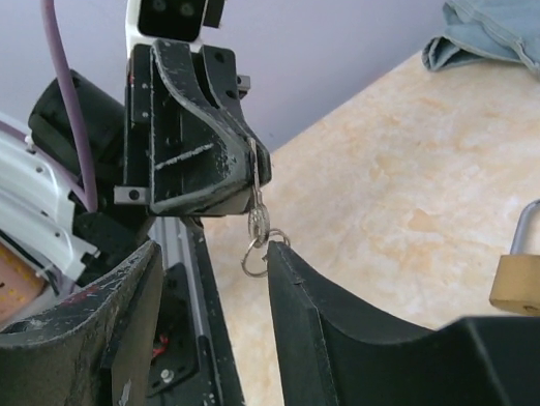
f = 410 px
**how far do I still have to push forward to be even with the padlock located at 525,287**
2.2 inches forward.

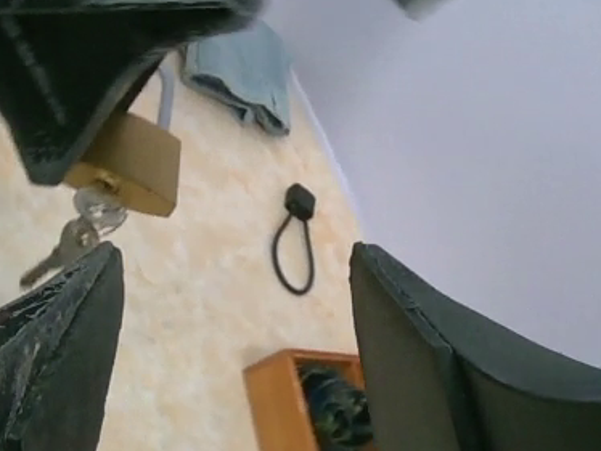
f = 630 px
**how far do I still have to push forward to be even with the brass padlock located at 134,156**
3.7 inches forward.

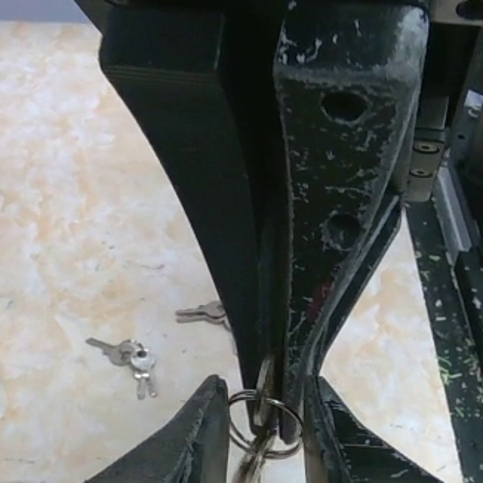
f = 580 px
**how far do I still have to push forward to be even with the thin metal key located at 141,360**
4.7 inches forward.

